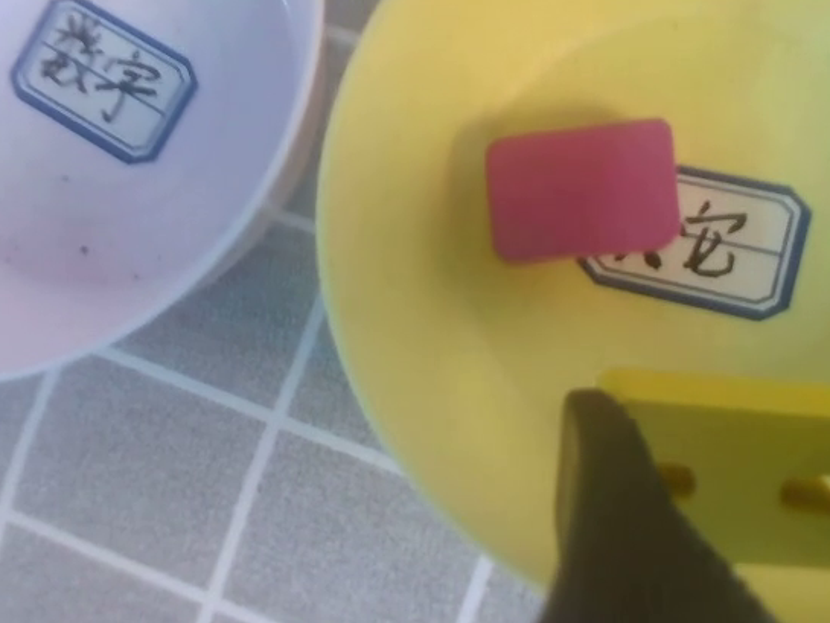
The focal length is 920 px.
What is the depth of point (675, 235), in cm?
16.3
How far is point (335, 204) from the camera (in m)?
0.140
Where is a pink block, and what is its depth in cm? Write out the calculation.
Position in the image: (582, 189)
Opposite edges: (489, 203), (677, 182)
Apparent size = sqrt((677 - 489)^2 + (203 - 182)^2) = 189 px
Actual size ≈ 3.3 cm
Depth = focal length * actual size / apparent size = 920 * 3.3 / 189 = 16.1 cm
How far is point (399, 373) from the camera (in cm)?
14.8
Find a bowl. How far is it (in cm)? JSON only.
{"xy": [427, 364], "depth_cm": 15.8}
